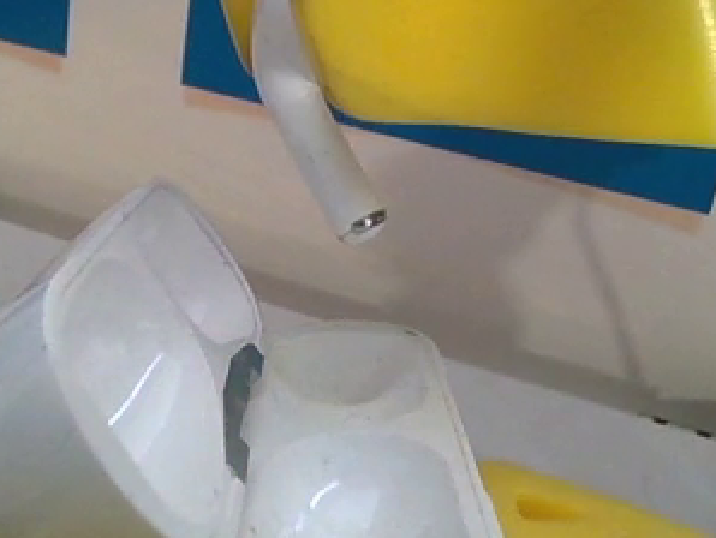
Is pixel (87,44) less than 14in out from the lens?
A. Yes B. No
B
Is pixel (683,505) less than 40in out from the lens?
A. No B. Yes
B
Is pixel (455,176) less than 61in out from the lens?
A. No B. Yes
B
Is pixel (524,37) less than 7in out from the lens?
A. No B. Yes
B
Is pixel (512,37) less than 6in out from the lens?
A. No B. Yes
B
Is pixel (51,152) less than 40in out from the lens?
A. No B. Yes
B
